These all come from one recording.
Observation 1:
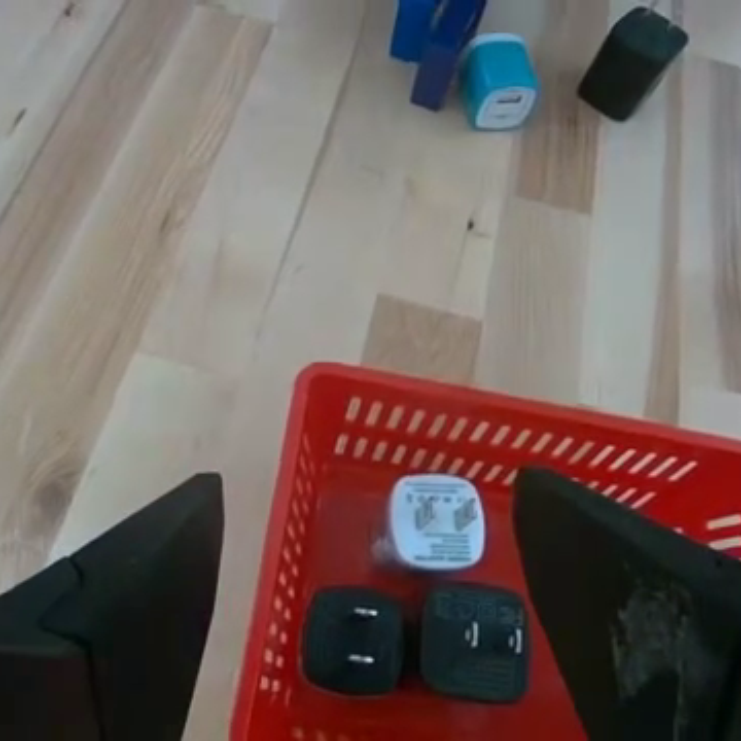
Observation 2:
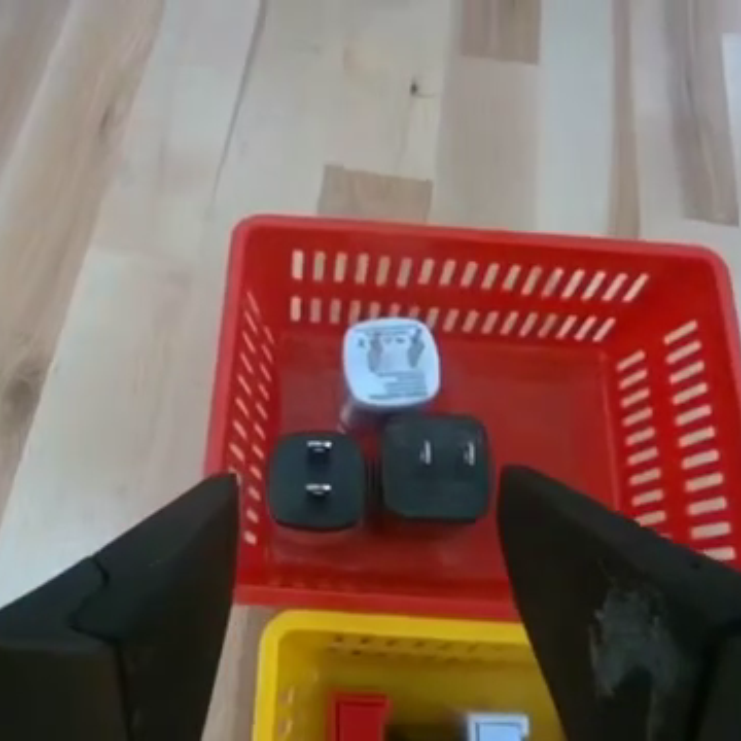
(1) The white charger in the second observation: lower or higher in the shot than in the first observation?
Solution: Higher
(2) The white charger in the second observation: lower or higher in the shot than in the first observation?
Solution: Higher
